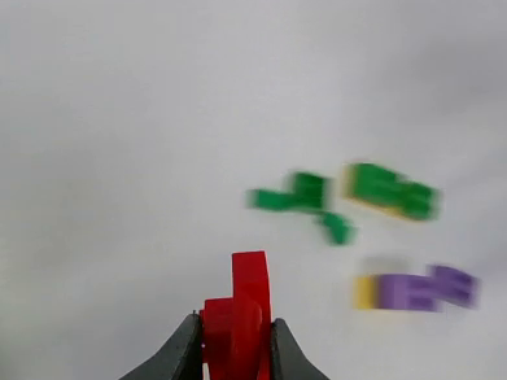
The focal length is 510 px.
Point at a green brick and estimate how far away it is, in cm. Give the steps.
Location: (309, 187)
Edge pixels: (306, 211), (310, 175)
Size in the image = sqrt((310 - 306)^2 + (211 - 175)^2) = 36 px
Real size: about 3.4 cm
Depth = focal length * real size / size in the image = 510 * 3.4 / 36 = 48.2 cm
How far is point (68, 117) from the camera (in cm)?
38.3
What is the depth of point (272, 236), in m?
0.46
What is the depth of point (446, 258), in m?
0.55
